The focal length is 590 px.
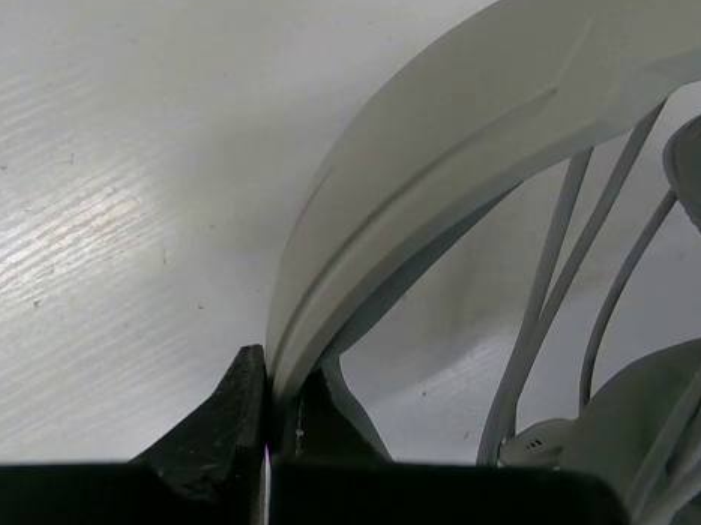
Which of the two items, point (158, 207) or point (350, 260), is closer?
point (350, 260)

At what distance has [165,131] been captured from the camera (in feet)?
0.788

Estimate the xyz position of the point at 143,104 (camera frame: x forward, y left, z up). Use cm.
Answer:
(23.7, 8.4, 6.4)

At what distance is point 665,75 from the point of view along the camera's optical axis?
92mm

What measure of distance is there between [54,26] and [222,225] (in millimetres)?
100

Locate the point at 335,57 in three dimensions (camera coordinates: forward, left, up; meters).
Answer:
(0.257, 0.007, 0.087)

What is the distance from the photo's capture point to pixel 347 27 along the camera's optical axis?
0.844 ft

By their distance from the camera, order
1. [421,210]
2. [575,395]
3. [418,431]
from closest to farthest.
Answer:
[421,210]
[418,431]
[575,395]

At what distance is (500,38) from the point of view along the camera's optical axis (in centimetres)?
10.5

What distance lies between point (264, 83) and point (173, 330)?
11.2 centimetres

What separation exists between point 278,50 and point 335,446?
0.670ft

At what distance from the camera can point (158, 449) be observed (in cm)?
8.2

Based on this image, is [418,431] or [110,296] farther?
[418,431]

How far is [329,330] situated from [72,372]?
179mm

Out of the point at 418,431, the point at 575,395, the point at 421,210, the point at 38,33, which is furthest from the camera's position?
the point at 575,395

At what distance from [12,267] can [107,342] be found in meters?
0.048

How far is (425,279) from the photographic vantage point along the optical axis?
279 millimetres

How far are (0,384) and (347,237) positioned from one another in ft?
0.655

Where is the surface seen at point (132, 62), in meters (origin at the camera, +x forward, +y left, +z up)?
(0.234, 0.087, 0.080)

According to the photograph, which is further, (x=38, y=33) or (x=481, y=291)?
(x=481, y=291)

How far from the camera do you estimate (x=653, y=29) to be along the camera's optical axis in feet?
0.310

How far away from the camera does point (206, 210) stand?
24.8 centimetres

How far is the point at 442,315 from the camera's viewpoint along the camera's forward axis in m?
0.283
